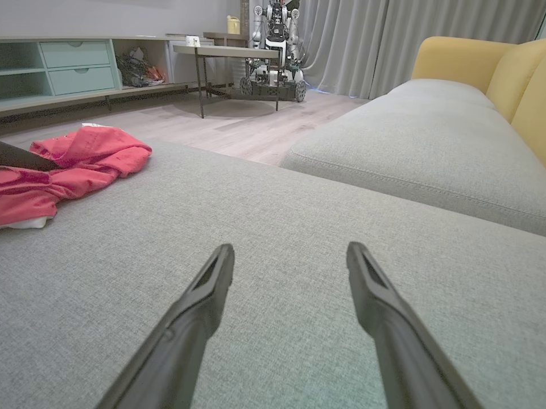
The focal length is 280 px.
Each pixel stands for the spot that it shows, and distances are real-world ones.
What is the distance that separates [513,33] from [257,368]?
3763 millimetres

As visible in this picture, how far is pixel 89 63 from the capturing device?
6.228 ft

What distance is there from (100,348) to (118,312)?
0.079 feet

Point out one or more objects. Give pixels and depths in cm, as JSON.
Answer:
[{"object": "garment", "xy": [6, 187], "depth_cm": 23.9}, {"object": "table", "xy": [222, 53], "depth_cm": 204.4}]

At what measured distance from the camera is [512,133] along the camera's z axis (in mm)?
772

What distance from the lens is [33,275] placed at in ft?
0.654

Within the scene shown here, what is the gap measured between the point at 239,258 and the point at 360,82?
375.8cm

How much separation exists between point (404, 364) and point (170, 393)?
52 mm

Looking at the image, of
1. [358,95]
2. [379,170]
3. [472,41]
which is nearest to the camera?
[379,170]

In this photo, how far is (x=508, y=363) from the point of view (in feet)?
0.458

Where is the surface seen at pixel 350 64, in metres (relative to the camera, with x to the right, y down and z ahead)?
(0.926, -1.678, 3.464)

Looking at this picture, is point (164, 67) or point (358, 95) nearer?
point (164, 67)

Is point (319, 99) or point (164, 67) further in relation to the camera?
point (319, 99)

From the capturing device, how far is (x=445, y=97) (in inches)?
48.61

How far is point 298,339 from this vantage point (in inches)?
6.03

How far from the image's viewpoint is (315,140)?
0.620 m

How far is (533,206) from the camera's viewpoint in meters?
0.425

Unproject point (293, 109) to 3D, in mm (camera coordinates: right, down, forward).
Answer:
(187, -868, 2650)
